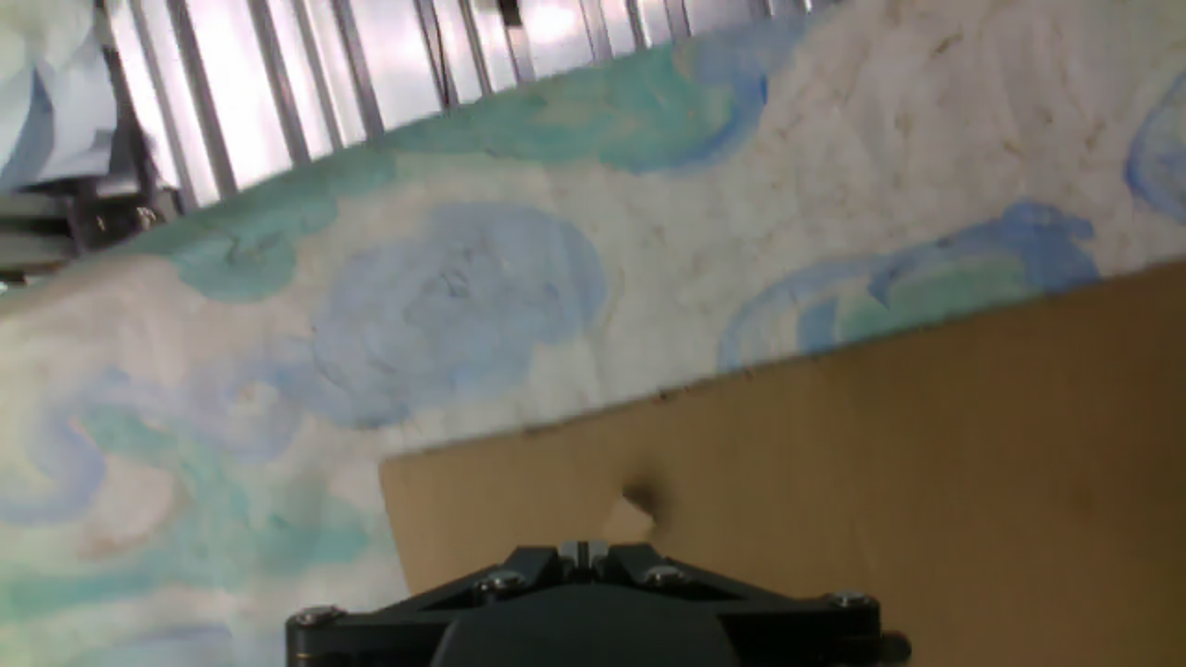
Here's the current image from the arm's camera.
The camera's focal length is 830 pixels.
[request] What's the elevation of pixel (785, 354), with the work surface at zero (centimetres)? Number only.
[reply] 0.0
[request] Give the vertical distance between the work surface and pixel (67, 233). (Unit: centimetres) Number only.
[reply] 3.0
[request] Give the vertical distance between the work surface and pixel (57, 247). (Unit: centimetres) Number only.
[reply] 3.1
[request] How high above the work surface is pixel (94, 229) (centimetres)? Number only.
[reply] 1.9
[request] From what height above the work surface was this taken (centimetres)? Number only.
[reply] 40.6
